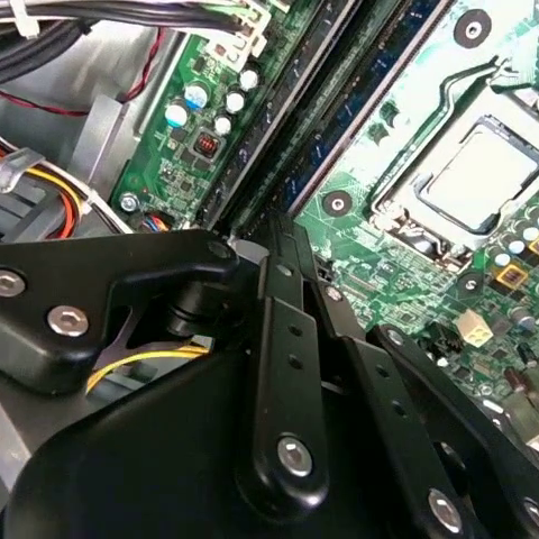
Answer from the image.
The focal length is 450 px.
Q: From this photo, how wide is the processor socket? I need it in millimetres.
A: Approximately 65 millimeters
